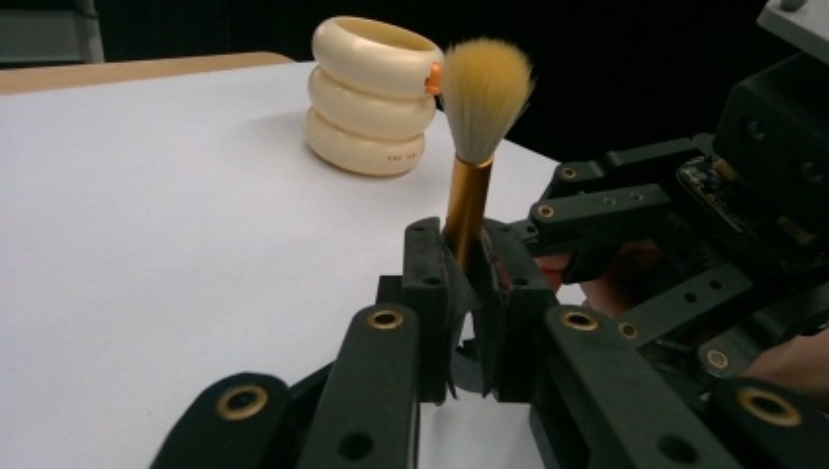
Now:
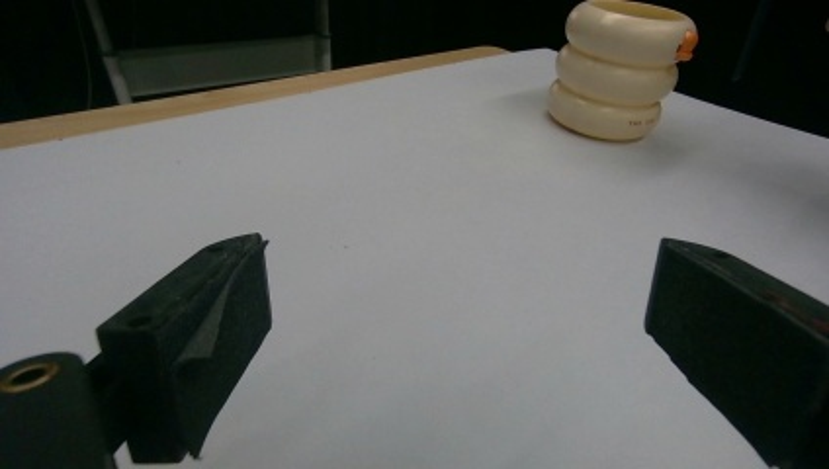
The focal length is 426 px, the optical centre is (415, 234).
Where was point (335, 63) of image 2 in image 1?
[109, 52]
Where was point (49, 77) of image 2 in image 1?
out of view
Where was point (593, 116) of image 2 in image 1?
[351, 150]
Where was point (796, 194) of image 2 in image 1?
hidden
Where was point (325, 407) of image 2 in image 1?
out of view
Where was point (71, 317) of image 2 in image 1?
out of view
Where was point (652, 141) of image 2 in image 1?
[420, 174]
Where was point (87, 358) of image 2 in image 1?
out of view
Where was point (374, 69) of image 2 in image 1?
[97, 73]
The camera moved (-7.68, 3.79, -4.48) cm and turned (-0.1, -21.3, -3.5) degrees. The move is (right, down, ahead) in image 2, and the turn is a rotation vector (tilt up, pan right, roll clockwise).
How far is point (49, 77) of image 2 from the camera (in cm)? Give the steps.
Match in image 1: out of view, so can't triangulate
Depth: about 130.4 cm
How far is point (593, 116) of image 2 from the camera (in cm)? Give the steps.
Match in image 1: (351, 150)
Lens distortion: small
Without the rotation = (351, 150) rotated by (0.1, 21.3, 3.5) degrees = (517, 149)
Parallax in x = 517 - 593 = -76 px
Pixels from centre = 517 - 415 = 102 px
Depth = (focal length * move right - pixels from centre * move ahead) / parallax = (426 * (-7.68) - 102 * (-4.48)) / (-76) = (-3271.68 - (-456.96)) / (-76) = -2814.72 / (-76) = 37.0 cm
